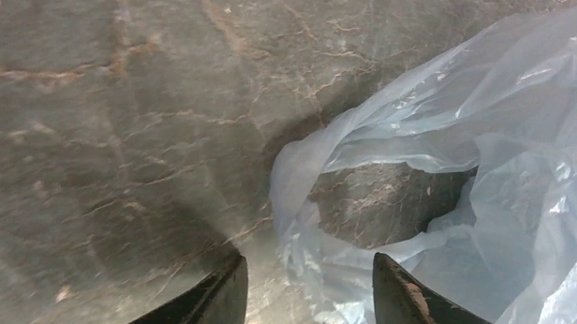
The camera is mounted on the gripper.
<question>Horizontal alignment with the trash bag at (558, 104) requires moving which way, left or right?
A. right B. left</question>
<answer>A</answer>
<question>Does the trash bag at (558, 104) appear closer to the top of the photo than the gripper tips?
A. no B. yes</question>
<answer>B</answer>
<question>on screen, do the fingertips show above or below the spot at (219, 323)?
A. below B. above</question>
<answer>B</answer>
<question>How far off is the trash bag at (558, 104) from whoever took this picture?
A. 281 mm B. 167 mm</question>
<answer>B</answer>
